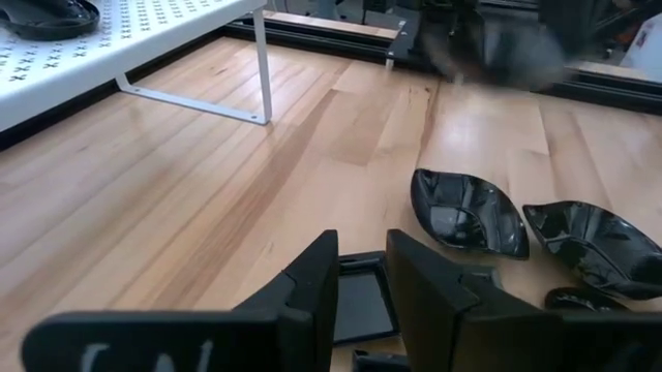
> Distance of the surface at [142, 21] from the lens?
22.2 cm.
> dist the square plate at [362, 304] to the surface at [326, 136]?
20.9 cm or so.
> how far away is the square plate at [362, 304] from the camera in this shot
Roughly 21.7 cm from the viewpoint.
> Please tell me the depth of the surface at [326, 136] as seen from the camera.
Roughly 37.5 cm.
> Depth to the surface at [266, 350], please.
3.5 cm or so.
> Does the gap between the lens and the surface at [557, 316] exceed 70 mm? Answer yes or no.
no
